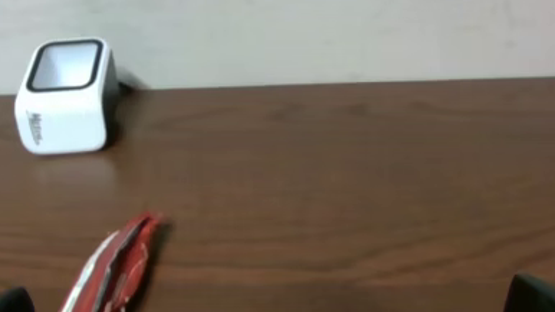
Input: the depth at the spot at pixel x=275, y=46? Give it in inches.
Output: Somewhere near 23 in.
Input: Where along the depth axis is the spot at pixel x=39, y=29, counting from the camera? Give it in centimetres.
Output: Close to 57 cm.
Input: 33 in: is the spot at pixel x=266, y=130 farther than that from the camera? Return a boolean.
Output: false
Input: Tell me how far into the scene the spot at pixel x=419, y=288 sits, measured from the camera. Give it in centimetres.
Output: Looks like 31 cm.
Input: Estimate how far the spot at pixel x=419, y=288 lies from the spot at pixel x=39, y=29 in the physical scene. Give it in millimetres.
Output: My estimate is 527 mm.
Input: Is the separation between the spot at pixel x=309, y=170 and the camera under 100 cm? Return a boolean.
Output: true
